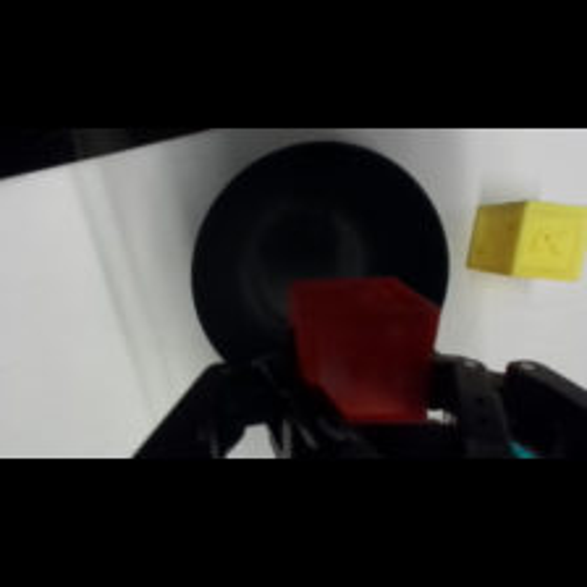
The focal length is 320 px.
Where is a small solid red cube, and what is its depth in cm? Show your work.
Position in the image: (368, 344)
Edge pixels: (297, 351), (431, 351)
Span in the image = 431 - 297 = 134 px
Real span ~ 5.2 cm
Depth = focal length * real span / span in the image = 320 * 5.2 / 134 = 12.4 cm
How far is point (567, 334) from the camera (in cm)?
31.2
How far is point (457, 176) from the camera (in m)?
0.27
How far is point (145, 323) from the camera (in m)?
0.27
